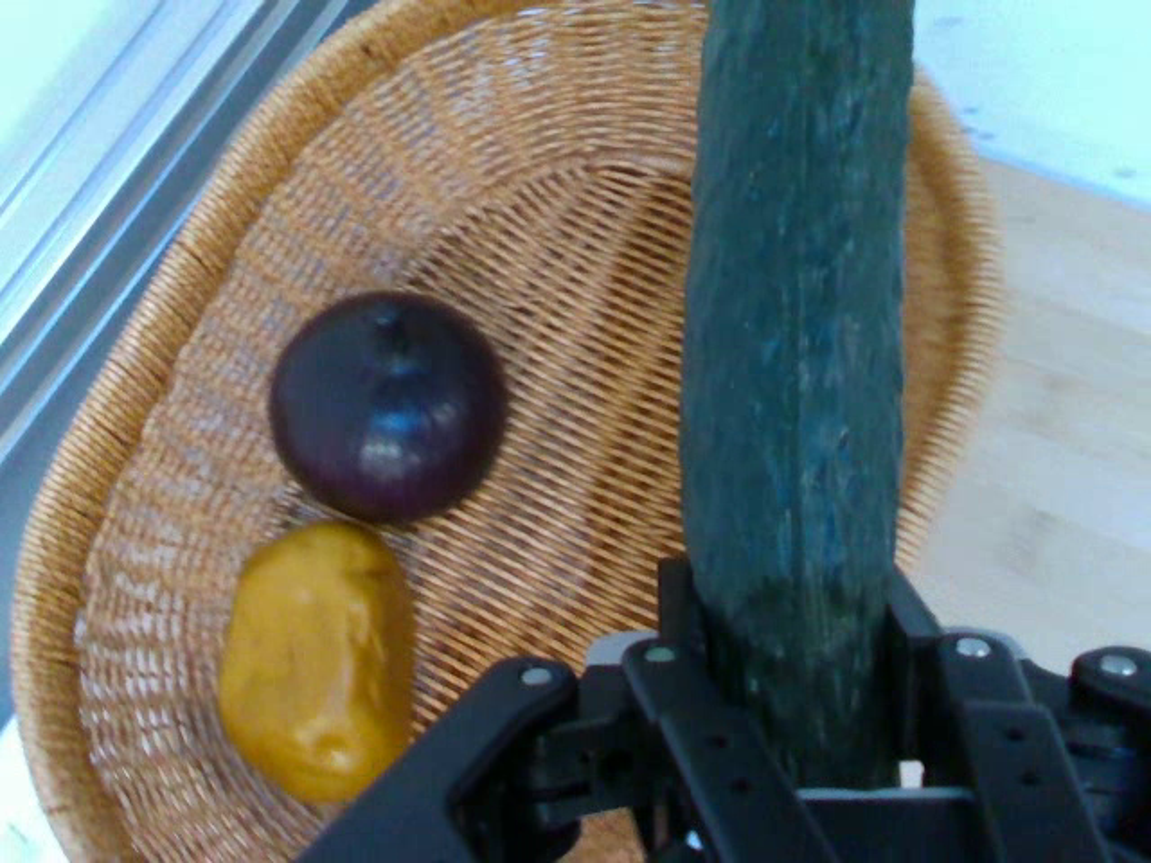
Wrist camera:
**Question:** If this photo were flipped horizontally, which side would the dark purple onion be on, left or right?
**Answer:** right

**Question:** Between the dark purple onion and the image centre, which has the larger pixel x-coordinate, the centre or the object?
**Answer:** the centre

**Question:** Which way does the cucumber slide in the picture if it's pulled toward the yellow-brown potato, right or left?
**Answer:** left

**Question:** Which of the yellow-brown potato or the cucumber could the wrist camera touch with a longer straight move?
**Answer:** the yellow-brown potato

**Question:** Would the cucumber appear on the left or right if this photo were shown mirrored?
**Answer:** left

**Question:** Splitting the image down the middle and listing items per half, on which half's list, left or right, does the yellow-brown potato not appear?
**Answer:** right

